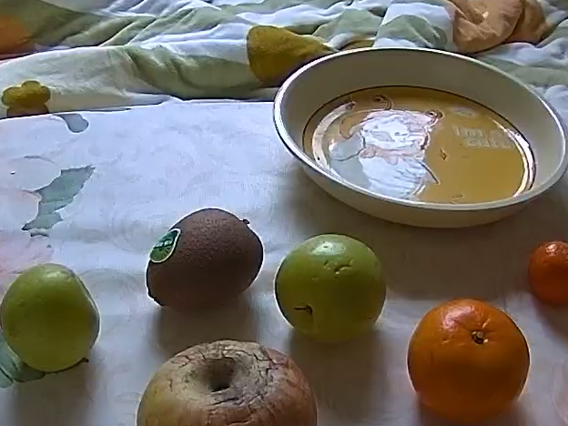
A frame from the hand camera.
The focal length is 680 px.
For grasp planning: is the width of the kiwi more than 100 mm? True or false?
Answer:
False
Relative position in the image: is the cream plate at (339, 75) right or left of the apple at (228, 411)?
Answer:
right
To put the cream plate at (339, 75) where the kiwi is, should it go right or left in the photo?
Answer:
left
